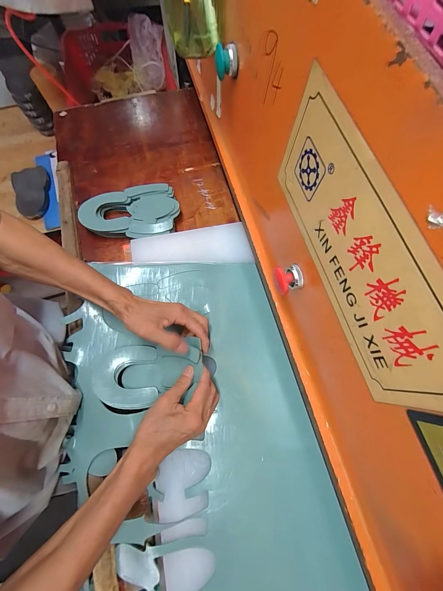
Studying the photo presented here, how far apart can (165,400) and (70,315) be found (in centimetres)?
24.0

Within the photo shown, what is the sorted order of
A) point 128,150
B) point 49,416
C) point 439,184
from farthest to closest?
point 128,150, point 49,416, point 439,184

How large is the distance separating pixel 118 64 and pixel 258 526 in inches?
55.60

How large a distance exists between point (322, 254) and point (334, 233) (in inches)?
1.20

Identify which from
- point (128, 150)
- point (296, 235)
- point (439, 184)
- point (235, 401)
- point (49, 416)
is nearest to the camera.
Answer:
point (439, 184)

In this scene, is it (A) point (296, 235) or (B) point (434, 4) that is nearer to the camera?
(B) point (434, 4)

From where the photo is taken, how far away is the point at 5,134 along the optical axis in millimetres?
911

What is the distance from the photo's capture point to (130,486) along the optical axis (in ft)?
0.965

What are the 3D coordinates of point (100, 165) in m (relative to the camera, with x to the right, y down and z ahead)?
(-0.307, -0.329, 0.612)

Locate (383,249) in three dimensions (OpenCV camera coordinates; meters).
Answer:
(0.116, -0.033, 0.173)

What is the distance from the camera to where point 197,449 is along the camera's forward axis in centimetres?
38.7

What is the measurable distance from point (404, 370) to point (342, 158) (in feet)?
0.557

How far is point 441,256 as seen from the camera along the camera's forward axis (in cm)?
13.4

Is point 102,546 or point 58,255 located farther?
point 58,255

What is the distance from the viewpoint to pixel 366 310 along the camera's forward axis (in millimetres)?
207

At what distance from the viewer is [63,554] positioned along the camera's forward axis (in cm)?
25.7

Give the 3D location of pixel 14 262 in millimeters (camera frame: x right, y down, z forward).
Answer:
(-292, -46, 342)

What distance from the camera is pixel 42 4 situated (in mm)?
435

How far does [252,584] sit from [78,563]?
24.5 centimetres

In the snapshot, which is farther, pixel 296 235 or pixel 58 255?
pixel 296 235

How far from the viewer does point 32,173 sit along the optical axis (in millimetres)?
821

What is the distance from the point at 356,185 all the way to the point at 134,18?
3.532 ft

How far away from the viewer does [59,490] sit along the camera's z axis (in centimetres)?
41.4
